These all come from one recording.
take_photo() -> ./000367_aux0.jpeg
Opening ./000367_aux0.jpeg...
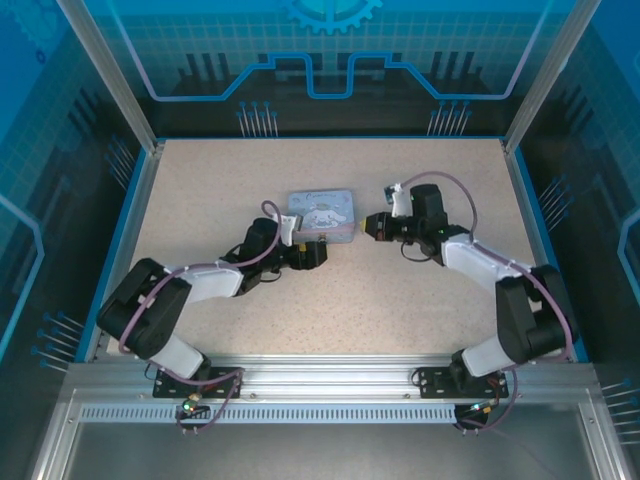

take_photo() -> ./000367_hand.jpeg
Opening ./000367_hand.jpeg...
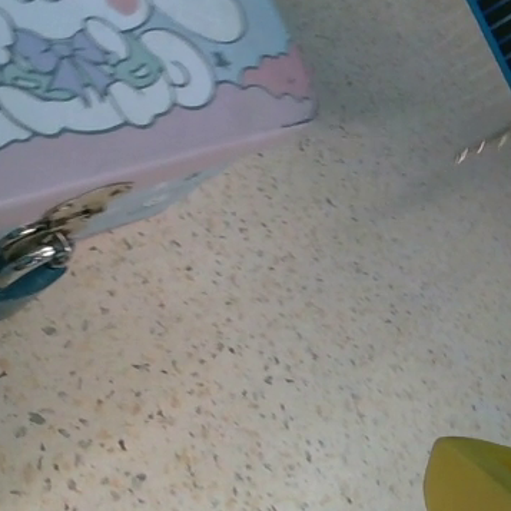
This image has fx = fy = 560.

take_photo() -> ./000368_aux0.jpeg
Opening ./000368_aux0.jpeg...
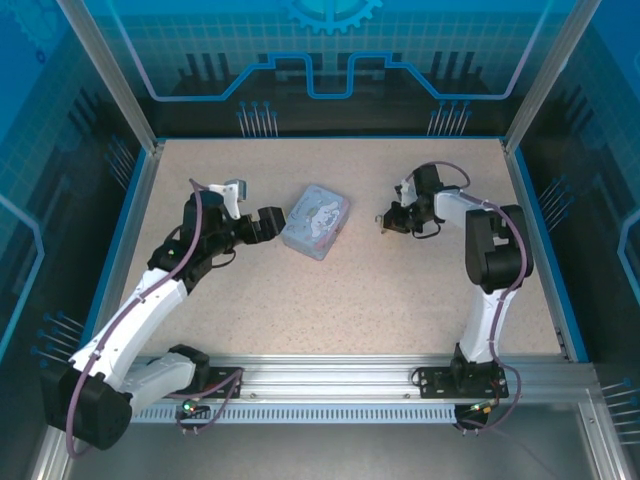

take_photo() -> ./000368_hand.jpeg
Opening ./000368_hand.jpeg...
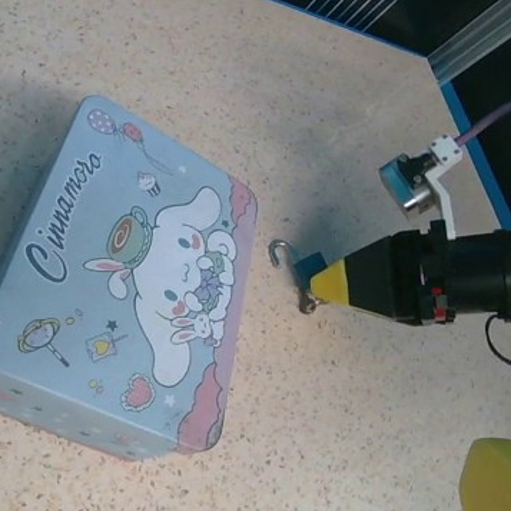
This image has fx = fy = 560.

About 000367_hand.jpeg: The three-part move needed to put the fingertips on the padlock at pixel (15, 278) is 4.2 centimeters left, 0.8 centimeters up and 5.0 centimeters forward.
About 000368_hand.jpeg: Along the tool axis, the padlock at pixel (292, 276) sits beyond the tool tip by 34.3 centimeters.
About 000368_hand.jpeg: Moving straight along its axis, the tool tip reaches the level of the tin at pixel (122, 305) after 17.0 centimeters.
